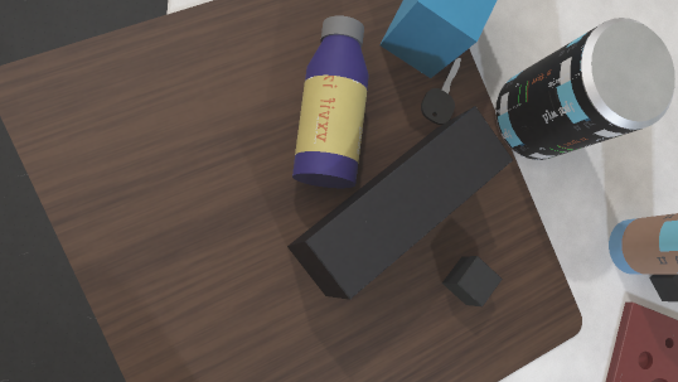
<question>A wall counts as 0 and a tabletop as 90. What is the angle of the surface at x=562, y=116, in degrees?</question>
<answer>0</answer>
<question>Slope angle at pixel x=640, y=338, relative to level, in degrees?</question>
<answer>0</answer>
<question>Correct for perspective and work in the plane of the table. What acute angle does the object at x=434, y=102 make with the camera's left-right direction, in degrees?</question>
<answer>64</answer>
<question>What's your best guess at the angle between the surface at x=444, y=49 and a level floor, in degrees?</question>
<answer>90</answer>
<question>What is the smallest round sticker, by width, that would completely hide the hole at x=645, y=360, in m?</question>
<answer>0.015</answer>
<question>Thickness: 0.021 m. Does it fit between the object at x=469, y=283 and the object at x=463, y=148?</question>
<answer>Yes</answer>
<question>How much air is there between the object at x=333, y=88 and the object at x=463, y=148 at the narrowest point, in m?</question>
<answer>0.005</answer>
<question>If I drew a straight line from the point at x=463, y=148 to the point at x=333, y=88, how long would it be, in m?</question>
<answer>0.096</answer>
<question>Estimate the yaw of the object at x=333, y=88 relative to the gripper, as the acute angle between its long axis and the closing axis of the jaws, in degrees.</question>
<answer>84</answer>
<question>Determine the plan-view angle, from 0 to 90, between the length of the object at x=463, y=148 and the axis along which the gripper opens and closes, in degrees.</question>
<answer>40</answer>
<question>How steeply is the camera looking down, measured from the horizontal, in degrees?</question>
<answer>72</answer>
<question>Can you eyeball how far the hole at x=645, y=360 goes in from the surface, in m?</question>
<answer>0.005</answer>
